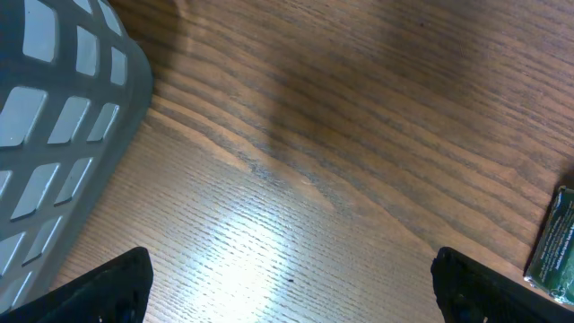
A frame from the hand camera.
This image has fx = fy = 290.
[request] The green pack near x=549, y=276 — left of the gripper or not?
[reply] No
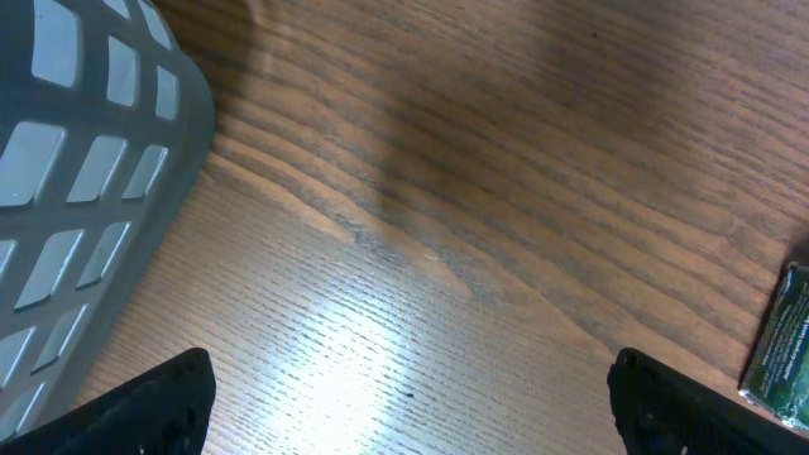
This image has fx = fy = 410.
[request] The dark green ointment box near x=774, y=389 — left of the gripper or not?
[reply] No
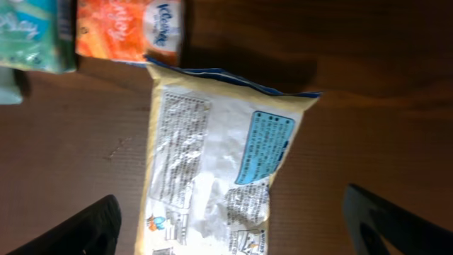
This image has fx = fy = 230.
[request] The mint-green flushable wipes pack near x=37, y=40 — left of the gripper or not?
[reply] Yes
